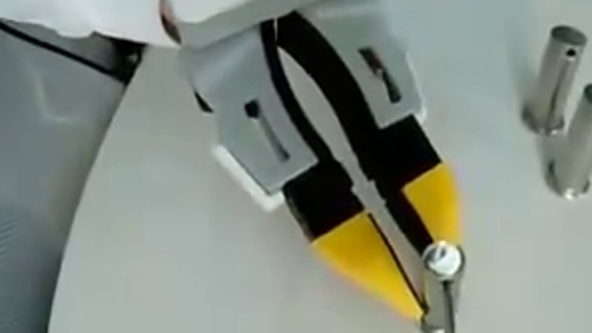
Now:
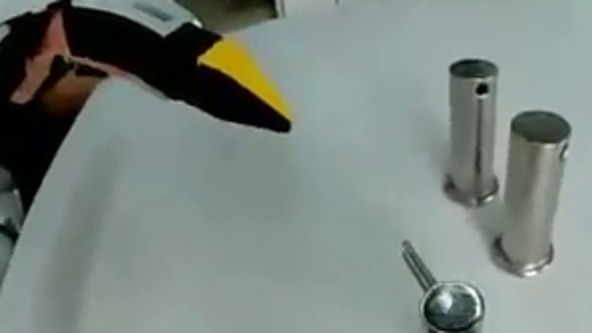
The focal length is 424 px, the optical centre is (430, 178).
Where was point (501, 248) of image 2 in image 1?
[552, 170]
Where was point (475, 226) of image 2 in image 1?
[537, 149]
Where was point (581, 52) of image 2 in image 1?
out of view
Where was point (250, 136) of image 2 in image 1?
hidden
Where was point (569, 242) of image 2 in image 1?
out of view
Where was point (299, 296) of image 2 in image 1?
hidden
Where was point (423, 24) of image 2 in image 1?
out of view
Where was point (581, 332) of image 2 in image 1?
[591, 249]
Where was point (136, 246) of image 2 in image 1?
hidden
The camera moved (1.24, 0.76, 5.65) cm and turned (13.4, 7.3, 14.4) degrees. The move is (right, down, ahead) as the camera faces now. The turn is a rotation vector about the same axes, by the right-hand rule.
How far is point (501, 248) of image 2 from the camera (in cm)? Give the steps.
In image 1: (552, 170)
Lens distortion: small
Corrected for the turn = (552, 170) rotated by (-13.4, -7.3, -14.4) degrees = (504, 245)
Disparity in x = 504 - 501 = 3 px, too small to triangulate
Depth ≈ 16.8 cm
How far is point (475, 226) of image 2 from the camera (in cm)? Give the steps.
In image 1: (537, 149)
Lens distortion: small
Corrected for the turn = (537, 149) rotated by (-13.4, -7.3, -14.4) degrees = (484, 229)
Disparity in x = 484 - 475 = 9 px, too small to triangulate
Depth ≈ 18.6 cm
